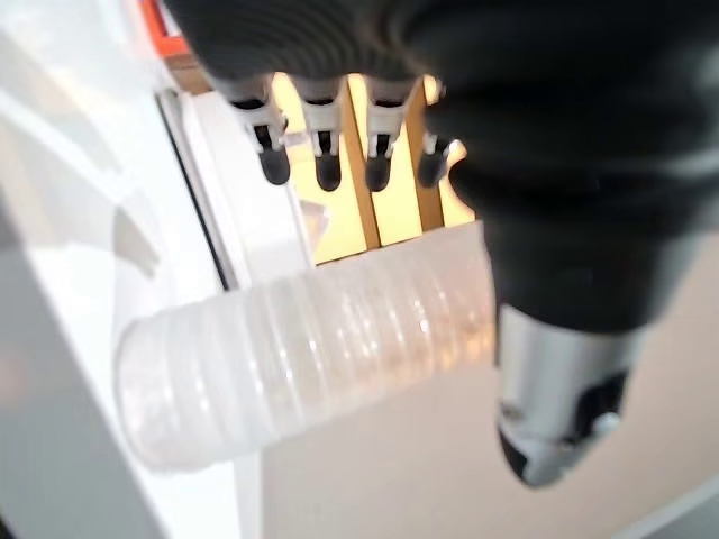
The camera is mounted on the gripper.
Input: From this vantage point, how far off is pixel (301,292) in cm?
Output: 11.6 centimeters
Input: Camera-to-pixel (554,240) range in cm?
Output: 5.8 centimeters
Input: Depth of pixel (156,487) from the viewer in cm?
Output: 11.2 centimeters
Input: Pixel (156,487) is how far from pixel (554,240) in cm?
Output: 13.2 centimeters
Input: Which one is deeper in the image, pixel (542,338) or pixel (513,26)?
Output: pixel (542,338)
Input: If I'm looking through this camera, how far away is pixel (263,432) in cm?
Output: 10.9 centimeters
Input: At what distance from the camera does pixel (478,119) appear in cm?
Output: 5.5 centimeters
